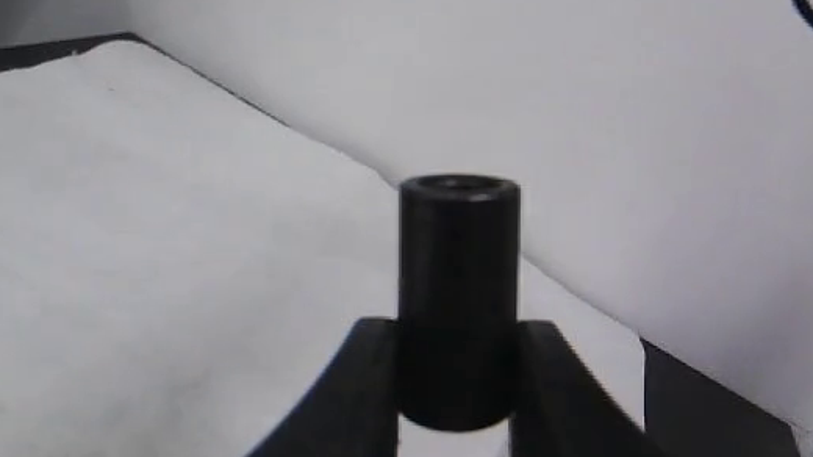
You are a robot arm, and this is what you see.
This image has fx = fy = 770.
Can I get the width of the sleeve? (in cm)
Answer: 1.7 cm
how long is the thing, the sleeve
(in cm)
Answer: 3.6 cm
What's the depth of the sleeve in this frame? (in cm)
Answer: 10.6 cm
